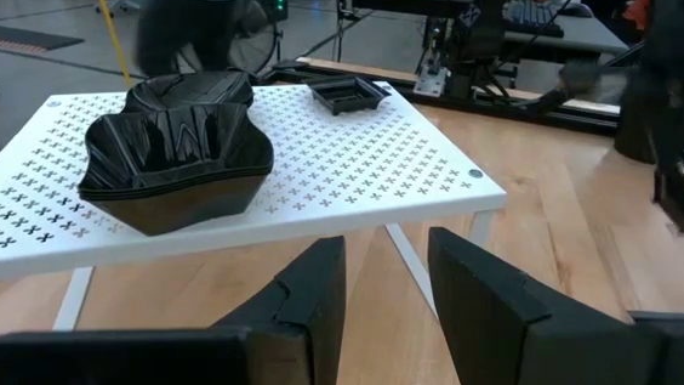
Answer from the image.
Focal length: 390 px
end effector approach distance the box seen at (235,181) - 8 cm
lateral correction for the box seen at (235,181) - 6 cm left
